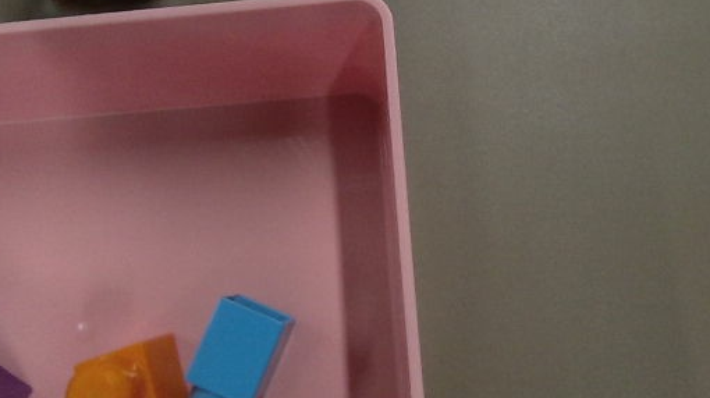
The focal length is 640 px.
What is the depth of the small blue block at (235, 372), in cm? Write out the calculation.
True size ≈ 3.2 cm
Edges: (196, 356), (265, 386)
Size in pixels = sqrt((265 - 196)^2 + (386 - 356)^2) = 75 px
Distance = focal length * true size / size in pixels = 640 * 3.2 / 75 = 27.3 cm
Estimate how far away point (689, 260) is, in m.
0.31
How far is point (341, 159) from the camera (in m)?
0.33
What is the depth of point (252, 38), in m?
0.27
